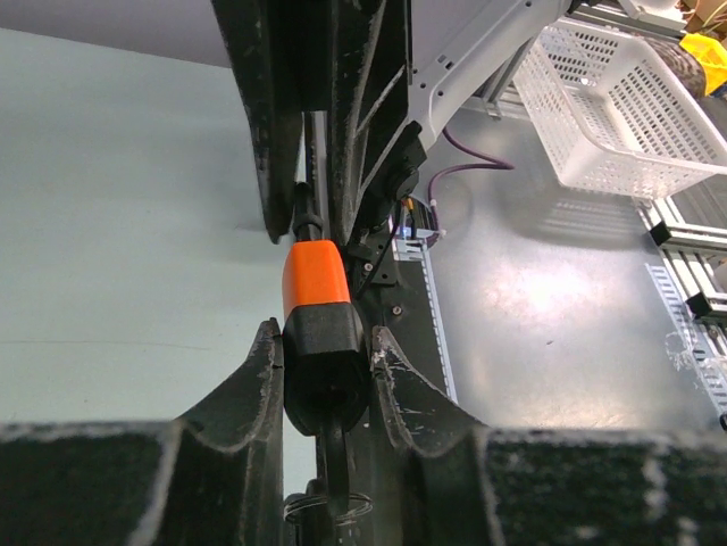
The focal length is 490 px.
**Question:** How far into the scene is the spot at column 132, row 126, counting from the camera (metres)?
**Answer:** 0.571 metres.

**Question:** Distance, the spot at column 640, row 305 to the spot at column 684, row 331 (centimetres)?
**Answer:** 6.4 centimetres.

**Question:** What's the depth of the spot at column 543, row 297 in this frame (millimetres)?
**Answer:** 606 millimetres.

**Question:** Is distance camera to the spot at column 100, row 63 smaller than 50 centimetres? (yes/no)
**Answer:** No.

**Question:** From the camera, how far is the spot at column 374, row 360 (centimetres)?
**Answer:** 11.0 centimetres.

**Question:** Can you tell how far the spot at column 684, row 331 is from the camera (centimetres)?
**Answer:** 64.5 centimetres.

